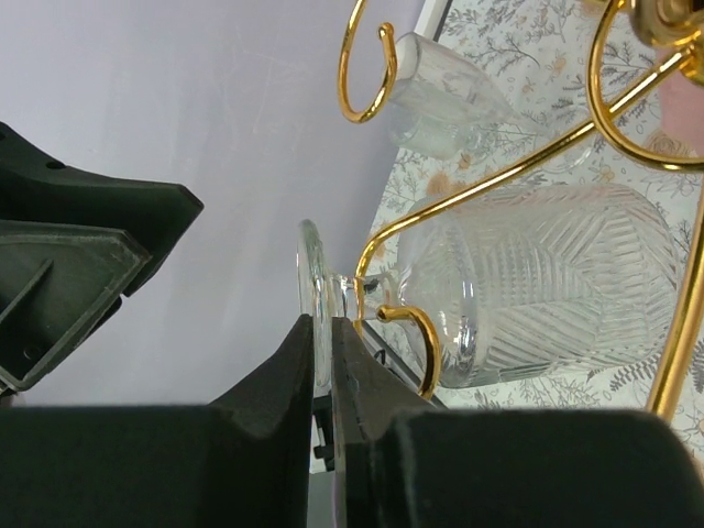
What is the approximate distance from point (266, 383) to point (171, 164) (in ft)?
2.013

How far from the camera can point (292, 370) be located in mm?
96

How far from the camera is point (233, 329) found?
0.780 meters

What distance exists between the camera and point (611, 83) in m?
0.454

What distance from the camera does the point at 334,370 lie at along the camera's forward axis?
0.100 metres

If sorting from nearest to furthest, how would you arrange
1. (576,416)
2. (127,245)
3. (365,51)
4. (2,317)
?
1. (576,416)
2. (127,245)
3. (2,317)
4. (365,51)

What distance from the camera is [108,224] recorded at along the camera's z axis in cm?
19.2

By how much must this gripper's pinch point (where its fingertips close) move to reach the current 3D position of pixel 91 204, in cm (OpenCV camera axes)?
(-9.8, -4.5, 4.1)

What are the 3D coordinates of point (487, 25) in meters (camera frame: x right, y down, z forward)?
(0.170, -0.298, 0.605)

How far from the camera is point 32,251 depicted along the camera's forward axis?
16.0 cm

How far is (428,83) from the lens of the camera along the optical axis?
40.0 centimetres

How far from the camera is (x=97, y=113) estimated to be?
0.574 m

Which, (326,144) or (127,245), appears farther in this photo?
(326,144)

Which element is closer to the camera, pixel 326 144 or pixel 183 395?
pixel 326 144

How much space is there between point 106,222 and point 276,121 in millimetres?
519

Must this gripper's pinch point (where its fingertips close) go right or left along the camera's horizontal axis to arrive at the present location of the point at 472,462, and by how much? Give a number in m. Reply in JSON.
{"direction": "right", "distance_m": 0.017}

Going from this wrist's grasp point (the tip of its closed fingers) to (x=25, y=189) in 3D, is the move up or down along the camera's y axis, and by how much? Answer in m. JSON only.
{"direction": "up", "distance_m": 0.052}

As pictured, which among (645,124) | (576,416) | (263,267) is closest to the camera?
(576,416)

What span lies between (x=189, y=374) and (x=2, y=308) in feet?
2.104

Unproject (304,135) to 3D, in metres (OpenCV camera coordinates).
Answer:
(-0.072, -0.189, 0.703)

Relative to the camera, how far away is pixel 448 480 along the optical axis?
1.21 inches

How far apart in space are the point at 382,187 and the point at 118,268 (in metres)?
0.668

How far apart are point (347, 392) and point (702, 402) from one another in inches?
14.96

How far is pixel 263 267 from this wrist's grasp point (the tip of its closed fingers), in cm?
62.3

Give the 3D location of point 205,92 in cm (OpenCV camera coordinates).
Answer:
(-19.5, -22.6, 62.0)

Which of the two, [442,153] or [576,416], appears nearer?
[576,416]

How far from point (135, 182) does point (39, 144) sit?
492 mm
